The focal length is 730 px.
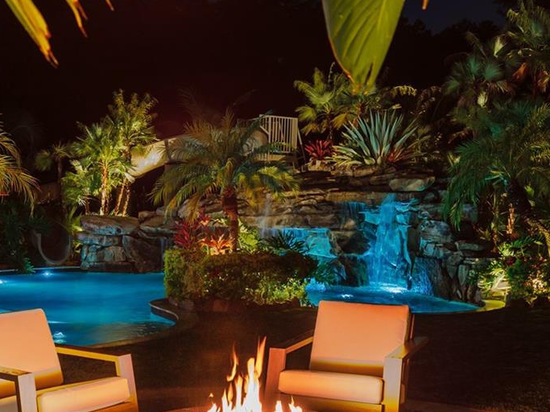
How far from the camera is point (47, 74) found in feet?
84.0

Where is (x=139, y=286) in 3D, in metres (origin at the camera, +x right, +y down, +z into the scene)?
(-3.20, 1.89, 16.97)

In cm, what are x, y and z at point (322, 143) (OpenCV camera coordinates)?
(134, -178, 2190)

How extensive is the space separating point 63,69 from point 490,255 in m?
18.4

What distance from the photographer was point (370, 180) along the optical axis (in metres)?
17.4

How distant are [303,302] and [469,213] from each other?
5.06 metres

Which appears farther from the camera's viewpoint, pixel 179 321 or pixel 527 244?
pixel 527 244

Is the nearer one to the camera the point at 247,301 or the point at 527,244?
the point at 247,301

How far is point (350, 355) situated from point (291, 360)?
8.38ft

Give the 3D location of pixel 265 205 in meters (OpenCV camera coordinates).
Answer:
(-0.27, 0.01, 18.13)

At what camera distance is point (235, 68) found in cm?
2924

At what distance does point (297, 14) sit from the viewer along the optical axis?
29755mm

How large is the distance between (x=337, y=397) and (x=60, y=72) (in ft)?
80.6

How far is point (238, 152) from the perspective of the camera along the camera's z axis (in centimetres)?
1351

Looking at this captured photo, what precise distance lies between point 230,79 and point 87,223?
10976mm

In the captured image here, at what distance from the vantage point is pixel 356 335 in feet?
18.0

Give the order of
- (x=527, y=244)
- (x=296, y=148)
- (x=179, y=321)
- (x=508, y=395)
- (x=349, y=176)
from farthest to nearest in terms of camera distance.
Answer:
(x=296, y=148) > (x=349, y=176) > (x=527, y=244) > (x=179, y=321) > (x=508, y=395)

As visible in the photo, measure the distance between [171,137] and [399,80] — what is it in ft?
30.7

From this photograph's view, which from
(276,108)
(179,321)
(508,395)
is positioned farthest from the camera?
(276,108)

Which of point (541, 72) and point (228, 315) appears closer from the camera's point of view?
point (228, 315)

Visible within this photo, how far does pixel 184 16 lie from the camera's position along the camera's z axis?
96.5 feet

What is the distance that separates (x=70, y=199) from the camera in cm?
2151

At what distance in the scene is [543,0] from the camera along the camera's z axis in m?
26.2
